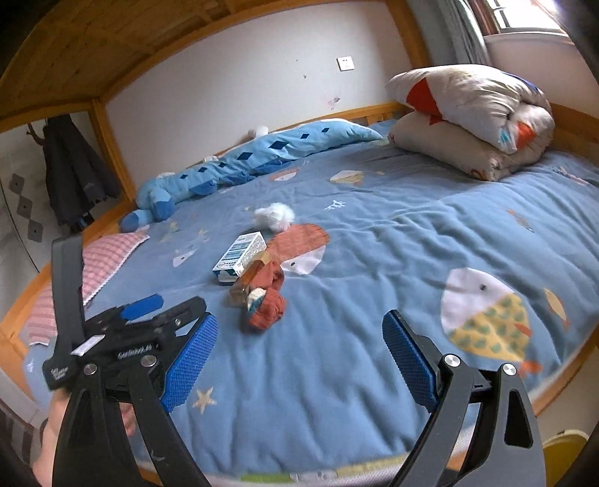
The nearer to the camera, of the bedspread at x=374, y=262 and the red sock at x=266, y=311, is the red sock.
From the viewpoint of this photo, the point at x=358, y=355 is 8in away.
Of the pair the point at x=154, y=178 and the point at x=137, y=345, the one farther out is the point at x=154, y=178.
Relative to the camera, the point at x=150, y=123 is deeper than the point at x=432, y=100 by 23in.
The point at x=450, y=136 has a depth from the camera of 18in.
